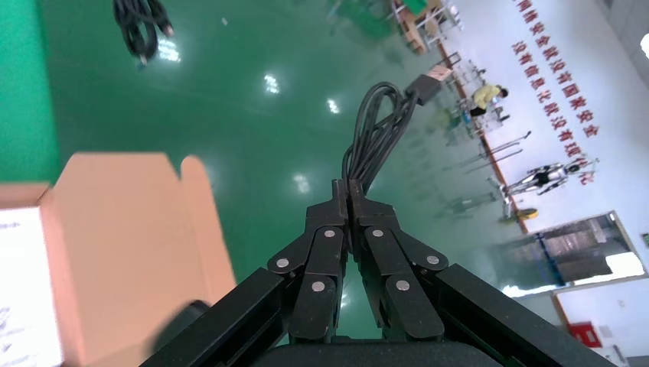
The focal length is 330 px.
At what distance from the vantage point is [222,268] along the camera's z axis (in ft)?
1.799

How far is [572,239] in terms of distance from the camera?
3.988 metres

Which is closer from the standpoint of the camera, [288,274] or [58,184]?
[288,274]

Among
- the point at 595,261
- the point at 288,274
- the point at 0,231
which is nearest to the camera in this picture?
the point at 288,274

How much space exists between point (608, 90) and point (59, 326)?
5.089 meters

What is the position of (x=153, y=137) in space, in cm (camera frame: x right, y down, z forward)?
(-33.1, -9.6, 63.5)

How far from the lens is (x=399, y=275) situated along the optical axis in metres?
0.093

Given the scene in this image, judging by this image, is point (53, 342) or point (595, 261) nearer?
point (53, 342)

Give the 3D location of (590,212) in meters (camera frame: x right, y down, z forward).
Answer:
(3.119, 0.295, 3.907)

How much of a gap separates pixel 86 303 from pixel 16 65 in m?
0.379

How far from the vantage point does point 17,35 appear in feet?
1.674

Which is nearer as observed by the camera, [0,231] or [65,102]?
[0,231]

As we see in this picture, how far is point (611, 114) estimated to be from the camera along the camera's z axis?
379.3 cm

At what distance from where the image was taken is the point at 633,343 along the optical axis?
380.5cm

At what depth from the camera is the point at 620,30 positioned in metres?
3.735

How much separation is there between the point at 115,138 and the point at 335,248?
602mm

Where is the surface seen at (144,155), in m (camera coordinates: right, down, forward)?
(-0.285, -0.050, 0.519)

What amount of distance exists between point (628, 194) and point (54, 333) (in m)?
5.035

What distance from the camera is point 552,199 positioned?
4055 millimetres

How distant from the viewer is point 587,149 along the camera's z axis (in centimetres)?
388.9

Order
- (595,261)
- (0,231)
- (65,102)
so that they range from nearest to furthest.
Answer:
1. (0,231)
2. (65,102)
3. (595,261)

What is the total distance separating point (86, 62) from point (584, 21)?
16.615 feet

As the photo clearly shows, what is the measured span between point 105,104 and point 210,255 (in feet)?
1.074
